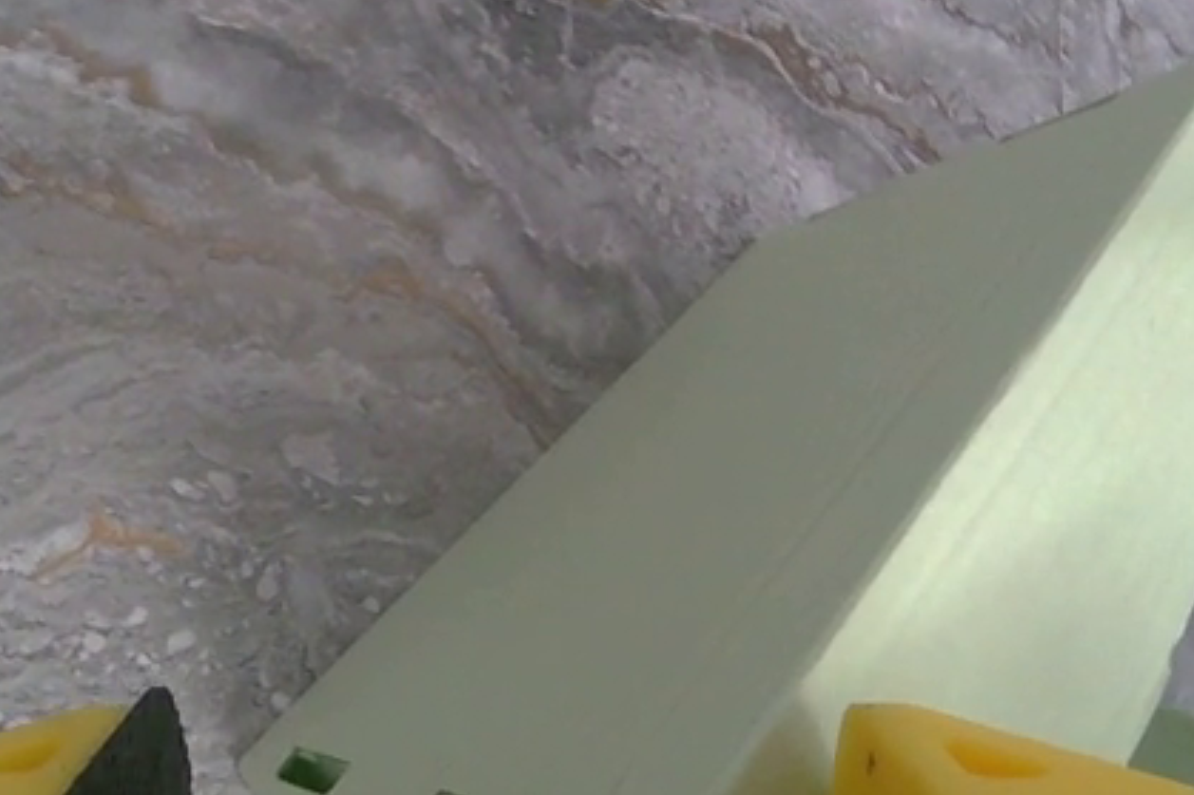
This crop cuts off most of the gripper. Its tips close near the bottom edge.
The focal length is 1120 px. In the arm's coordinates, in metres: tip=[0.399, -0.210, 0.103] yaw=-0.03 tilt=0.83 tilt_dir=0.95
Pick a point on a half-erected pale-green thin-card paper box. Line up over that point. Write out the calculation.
Half-erected pale-green thin-card paper box: at (936, 460)
Spot straight below the gripper: (499, 767)
Offset right in the picture ≈ 0.034 m
Offset up in the picture ≈ 0.026 m
Picture right, in the arm's axes = (cos(yaw), sin(yaw)) = (cos(-0.03), sin(-0.03)) = (1.000, -0.030)
Picture up, in the arm's axes = (-sin(yaw), cos(yaw)) = (0.030, 1.000)
Move = offset right * picture right + offset up * picture up = 0.034 * (1.000, -0.030) + 0.026 * (0.030, 1.000) = (0.035, 0.025) m
New position = tip + move = (0.399, -0.210) + (0.035, 0.025) = (0.434, -0.185) m
Length of the move = sqrt(0.035^2 + 0.025^2) = 0.043 m
Already lined up (within 0.02 m)? 0.043 >= 0.02, so no
